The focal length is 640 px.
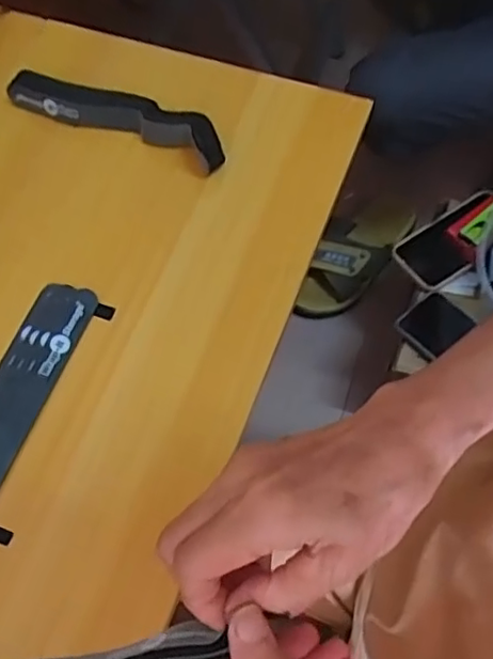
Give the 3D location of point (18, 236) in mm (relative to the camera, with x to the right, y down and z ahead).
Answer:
(-181, -74, 508)

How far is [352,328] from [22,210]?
597 mm

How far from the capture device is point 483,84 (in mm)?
762

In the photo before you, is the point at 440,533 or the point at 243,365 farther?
the point at 243,365

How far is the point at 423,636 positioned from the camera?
33.7 centimetres

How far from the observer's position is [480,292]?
2.713ft

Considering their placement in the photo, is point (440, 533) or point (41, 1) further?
point (41, 1)

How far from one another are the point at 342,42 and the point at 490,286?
1.896ft

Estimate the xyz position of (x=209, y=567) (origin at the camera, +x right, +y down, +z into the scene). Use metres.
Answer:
(-0.014, 0.091, 0.240)

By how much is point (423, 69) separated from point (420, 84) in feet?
0.052

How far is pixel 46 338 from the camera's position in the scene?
428 millimetres

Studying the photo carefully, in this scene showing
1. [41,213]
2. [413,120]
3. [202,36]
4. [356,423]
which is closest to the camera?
[356,423]

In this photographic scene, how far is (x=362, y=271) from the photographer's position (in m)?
0.991

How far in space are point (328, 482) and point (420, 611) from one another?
0.152 m

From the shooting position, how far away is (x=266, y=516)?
23.5cm

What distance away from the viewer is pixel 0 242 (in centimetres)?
50.8

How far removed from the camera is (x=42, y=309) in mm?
435

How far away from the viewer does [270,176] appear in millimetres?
515

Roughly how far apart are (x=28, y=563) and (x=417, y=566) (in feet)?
0.731

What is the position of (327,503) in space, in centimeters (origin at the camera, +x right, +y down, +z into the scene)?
(3.0, 6.5, 23.9)

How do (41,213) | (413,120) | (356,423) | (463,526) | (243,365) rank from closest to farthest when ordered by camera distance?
(356,423) < (463,526) < (243,365) < (41,213) < (413,120)

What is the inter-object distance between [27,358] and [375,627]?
27.2 centimetres

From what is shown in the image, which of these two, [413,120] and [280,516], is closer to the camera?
[280,516]
